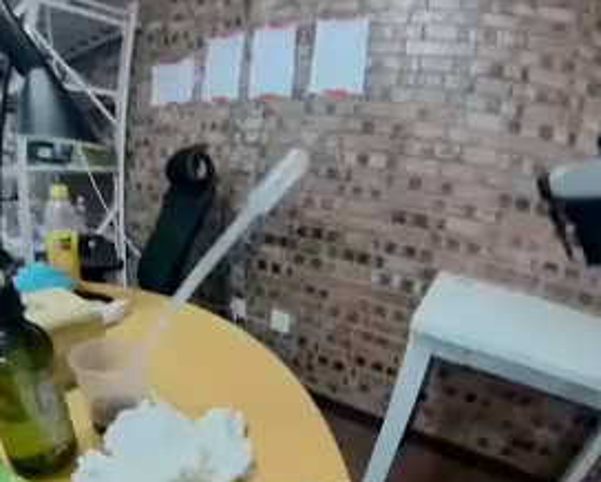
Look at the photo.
1. From the camera, how far is the cup seen at column 111, row 385? Report lengths in centimeters. Roughly is fine. Leave out the unit.
23
2. Tell me: pixel column 345, row 76 or pixel column 213, row 213, which is nearer the camera?
pixel column 345, row 76
3. Is pixel column 224, row 363 further away from the camera than the dark bottle seen at column 23, row 390? Reply YES or NO.
YES.
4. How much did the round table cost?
The photo can't tell me what the table cost.
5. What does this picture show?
It shows a cluttered round table in a room with a brick-patterned wall, with a white stool or small table off to the right.
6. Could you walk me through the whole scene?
A round yellowish table on the left holds a green bottle, a clear cup, a crumpled white heap and a few other items, with a translucent dropper-like object slanting above the cup. Behind it is a brick-patterned wall with four white sheets stuck up in a row, and a white metal shelf stands at the left. On the right there is a white table or stool, with a dark and pale object partly in view above it.
7. which is deeper pixel column 513, row 427 or pixel column 308, row 118
pixel column 308, row 118
